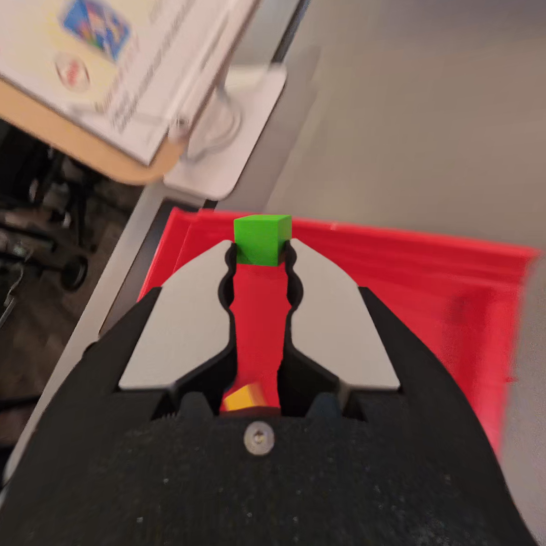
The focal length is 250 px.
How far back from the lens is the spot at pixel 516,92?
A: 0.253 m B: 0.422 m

A

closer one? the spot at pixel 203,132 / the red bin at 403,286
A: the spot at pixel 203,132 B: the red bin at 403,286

B

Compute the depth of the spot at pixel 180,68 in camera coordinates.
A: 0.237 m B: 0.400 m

A

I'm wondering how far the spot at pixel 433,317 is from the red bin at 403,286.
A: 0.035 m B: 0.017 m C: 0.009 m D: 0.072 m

A

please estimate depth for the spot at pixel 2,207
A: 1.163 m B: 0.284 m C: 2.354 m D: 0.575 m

A

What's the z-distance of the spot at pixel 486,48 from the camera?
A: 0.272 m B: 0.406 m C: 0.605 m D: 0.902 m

A

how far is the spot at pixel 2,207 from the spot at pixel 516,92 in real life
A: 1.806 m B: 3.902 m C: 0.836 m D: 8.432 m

A

